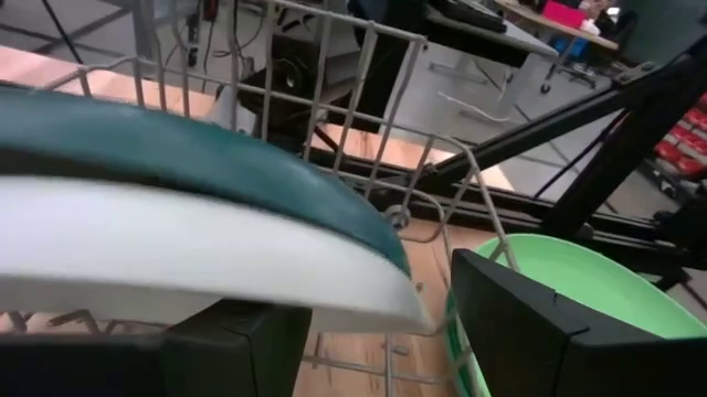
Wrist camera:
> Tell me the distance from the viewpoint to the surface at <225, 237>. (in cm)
From the viewpoint of this photo, the surface at <225, 237> is 7.2 cm away.
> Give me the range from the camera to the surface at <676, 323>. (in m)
The estimated depth of the surface at <676, 323> from the camera is 0.314 m.
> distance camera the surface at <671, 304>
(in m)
The z-distance from the camera to the surface at <671, 304> is 0.320 m.
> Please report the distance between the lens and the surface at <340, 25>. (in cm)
The surface at <340, 25> has a depth from the camera of 29.3 cm.
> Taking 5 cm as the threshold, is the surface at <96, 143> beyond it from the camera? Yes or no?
yes
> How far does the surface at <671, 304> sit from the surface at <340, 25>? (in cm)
The direct distance between the surface at <340, 25> and the surface at <671, 304> works out to 38.2 cm.
